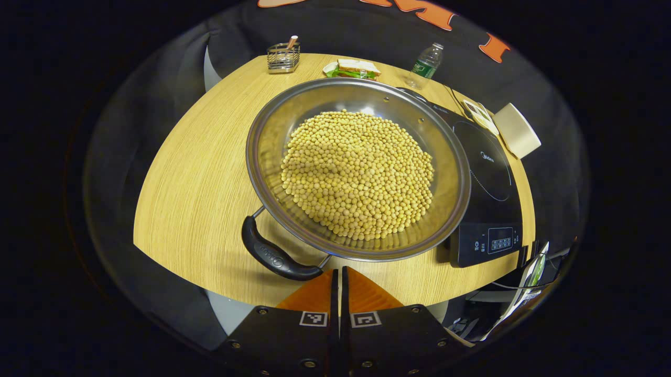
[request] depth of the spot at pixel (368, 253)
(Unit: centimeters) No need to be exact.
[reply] 13
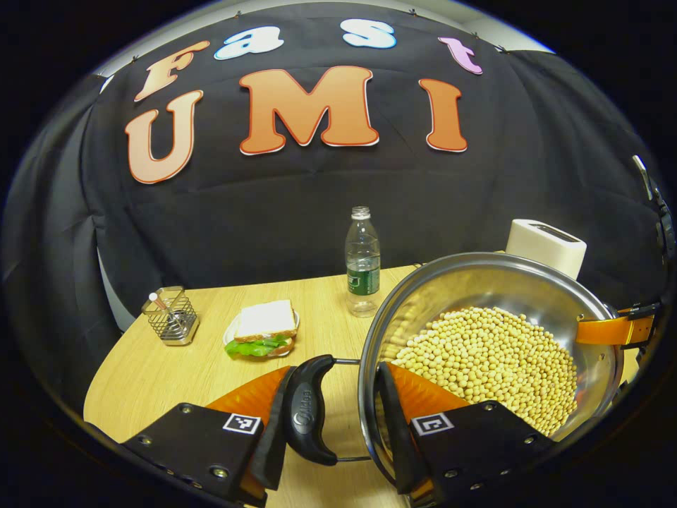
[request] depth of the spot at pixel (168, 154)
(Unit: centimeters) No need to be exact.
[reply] 44
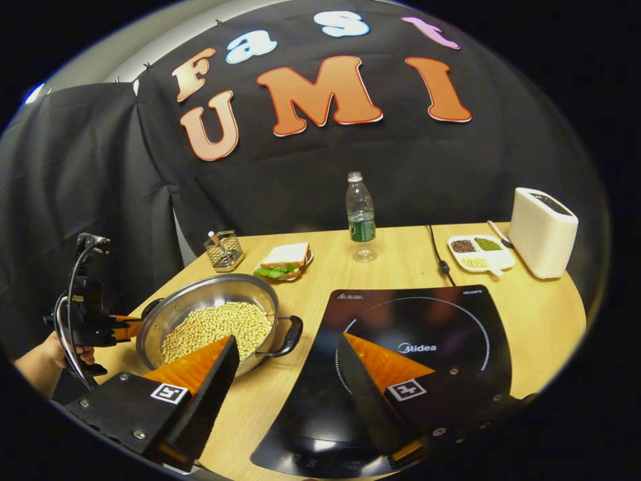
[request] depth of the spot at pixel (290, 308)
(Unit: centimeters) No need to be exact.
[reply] 40
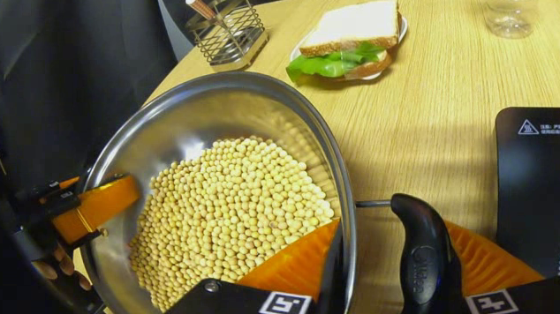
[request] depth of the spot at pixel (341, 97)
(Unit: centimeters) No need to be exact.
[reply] 28
